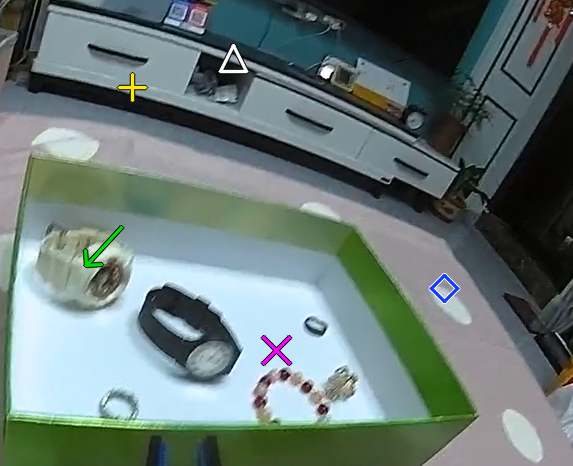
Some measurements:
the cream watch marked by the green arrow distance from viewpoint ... 0.27m
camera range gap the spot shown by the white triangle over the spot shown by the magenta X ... 1.46m
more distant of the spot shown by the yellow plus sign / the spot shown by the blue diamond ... the spot shown by the yellow plus sign
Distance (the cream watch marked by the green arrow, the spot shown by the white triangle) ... 1.70m
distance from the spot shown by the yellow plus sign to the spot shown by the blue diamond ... 1.50m
